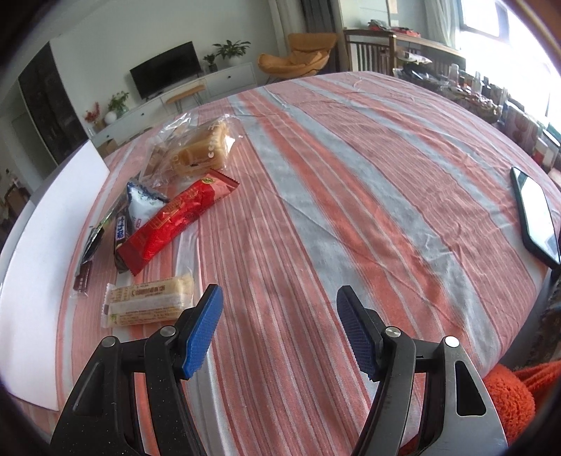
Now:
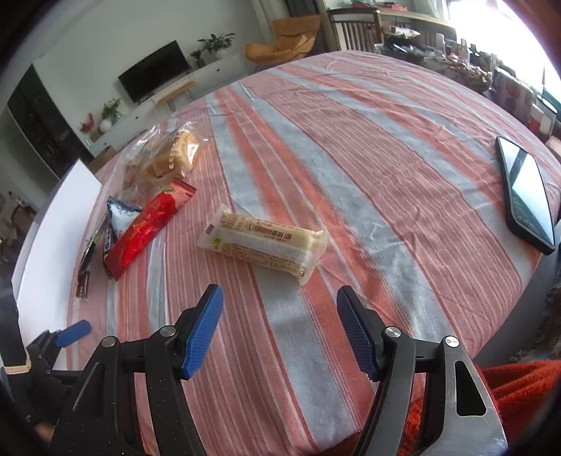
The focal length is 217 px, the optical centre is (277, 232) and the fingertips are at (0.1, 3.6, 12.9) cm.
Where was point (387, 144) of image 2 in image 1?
[425, 165]
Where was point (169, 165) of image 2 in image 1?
[208, 153]
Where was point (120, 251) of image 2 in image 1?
[142, 241]
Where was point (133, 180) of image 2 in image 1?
[159, 166]
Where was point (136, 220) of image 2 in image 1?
[166, 207]
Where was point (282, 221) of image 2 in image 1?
[342, 225]
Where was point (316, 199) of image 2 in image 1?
[372, 207]
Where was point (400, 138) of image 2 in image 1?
[435, 161]
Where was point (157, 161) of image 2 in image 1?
[192, 148]
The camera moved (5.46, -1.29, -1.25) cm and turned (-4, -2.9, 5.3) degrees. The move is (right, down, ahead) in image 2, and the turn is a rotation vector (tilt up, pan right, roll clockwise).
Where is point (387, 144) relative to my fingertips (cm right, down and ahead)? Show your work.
Match in image 1: (425, 165)
Lens distortion: too large to triangulate
Depth by eye: about 19.2 cm
Right of the camera: about 11.5 cm
Down from the camera: about -9.1 cm
Offset = (right, down, depth) - fingertips = (11.5, -9.1, 19.2) - (0.1, 3.6, 12.9) = (11.4, -12.7, 6.3) cm
Is that point where the fingertips would close? no
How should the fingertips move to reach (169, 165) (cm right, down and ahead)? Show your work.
Match in image 1: (208, 153)
Lens distortion: too large to triangulate
Depth by eye: about 22.6 cm
Right of the camera: about -12.9 cm
Down from the camera: about -8.0 cm
Offset = (right, down, depth) - fingertips = (-12.9, -8.0, 22.6) - (0.1, 3.6, 12.9) = (-13.0, -11.6, 9.7) cm
Is that point where the fingertips would close? no
